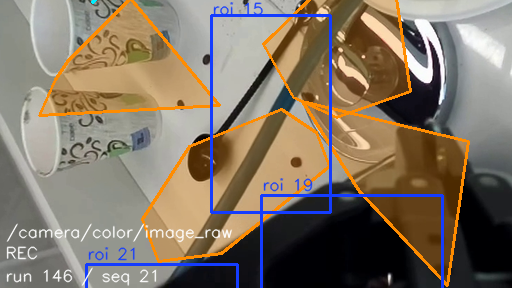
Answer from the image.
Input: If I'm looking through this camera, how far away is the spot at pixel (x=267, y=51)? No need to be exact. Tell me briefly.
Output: I'd say 44 cm.
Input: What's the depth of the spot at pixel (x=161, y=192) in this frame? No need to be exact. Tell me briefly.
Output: 60 cm from the camera.
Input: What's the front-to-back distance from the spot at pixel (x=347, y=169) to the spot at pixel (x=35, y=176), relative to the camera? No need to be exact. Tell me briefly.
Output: The spot at pixel (x=35, y=176) is 21 cm farther back.
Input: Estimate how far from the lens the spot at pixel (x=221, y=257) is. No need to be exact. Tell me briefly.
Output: Somewhere near 10 cm.
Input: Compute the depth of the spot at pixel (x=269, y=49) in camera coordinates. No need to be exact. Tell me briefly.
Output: I'd estimate 43 cm.
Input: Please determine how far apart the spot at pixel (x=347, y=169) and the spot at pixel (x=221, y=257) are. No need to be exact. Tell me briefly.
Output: roughly 30 cm
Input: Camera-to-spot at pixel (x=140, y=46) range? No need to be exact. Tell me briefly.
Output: I'd say 51 cm.
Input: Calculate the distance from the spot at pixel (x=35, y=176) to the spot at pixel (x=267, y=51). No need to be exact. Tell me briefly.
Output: Best guess: 31 cm.
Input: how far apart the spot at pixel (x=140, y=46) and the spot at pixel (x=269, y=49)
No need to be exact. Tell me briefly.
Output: Close to 14 cm.
